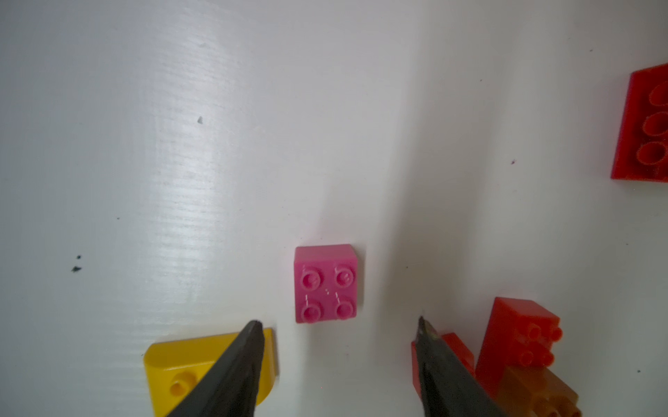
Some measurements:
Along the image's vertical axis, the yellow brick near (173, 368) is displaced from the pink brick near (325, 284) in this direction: down.
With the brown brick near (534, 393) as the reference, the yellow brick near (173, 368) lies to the left in the picture.
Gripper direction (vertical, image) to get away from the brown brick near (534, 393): up.
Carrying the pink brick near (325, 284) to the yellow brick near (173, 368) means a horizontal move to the left in the frame.
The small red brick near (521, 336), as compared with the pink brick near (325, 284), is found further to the right in the image.
